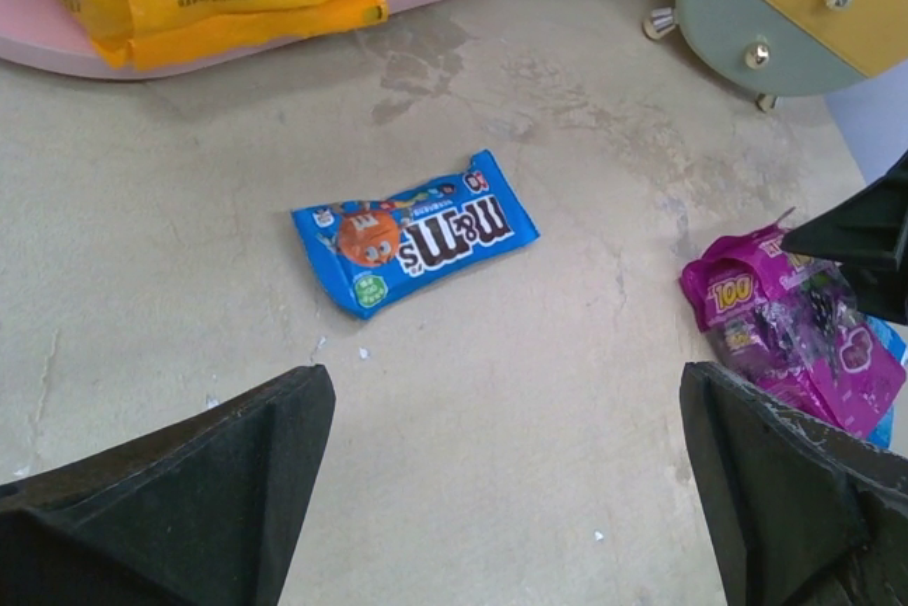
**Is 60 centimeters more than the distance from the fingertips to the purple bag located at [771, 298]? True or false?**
true

